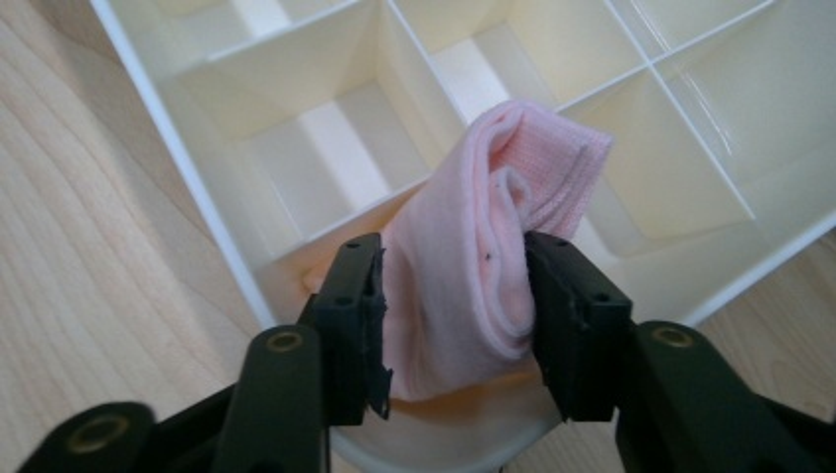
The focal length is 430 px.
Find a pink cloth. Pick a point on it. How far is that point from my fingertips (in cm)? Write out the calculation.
Where the fingertips would meet: at (451, 261), depth ≈ 11.2 cm
Pink cloth: at (474, 270), depth ≈ 7.8 cm
Ahead = object depth − fingertip depth = 7.8 − 11.2 = -3.4 cm
Right of the fingertips ≈ 0.1 cm
Down from the fingertips ≈ 0.0 cm
Straight-line distance = √(ahead² + right² + down²) = √((-3.4)² + 0.1² + 0.0²) = 3.4 cm
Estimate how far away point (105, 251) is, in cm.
15.0
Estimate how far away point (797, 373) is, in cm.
17.1
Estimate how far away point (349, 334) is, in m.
0.068
